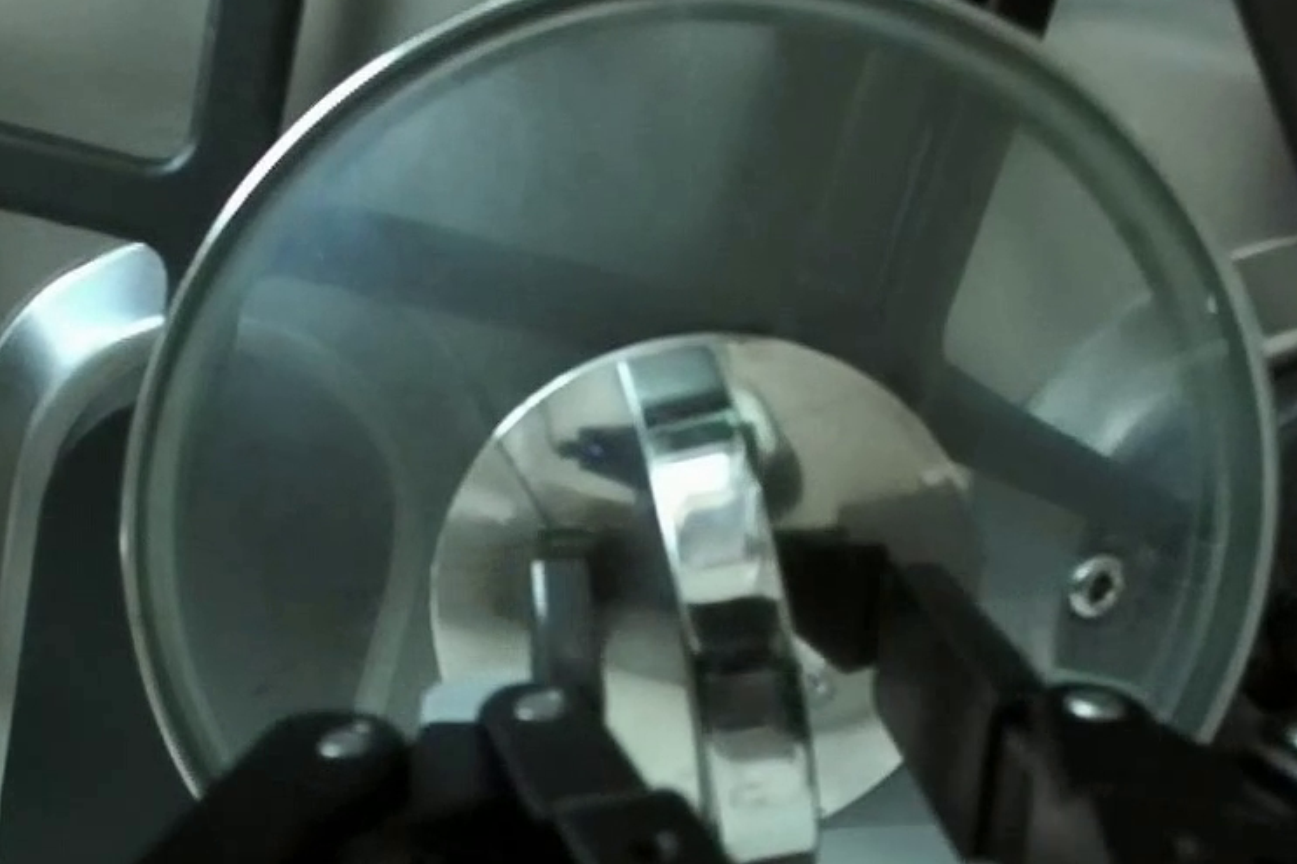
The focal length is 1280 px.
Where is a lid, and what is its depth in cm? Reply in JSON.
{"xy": [624, 170], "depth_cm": 18.9}
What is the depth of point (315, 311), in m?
0.193
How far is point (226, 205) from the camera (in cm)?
18.9
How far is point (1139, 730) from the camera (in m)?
0.122
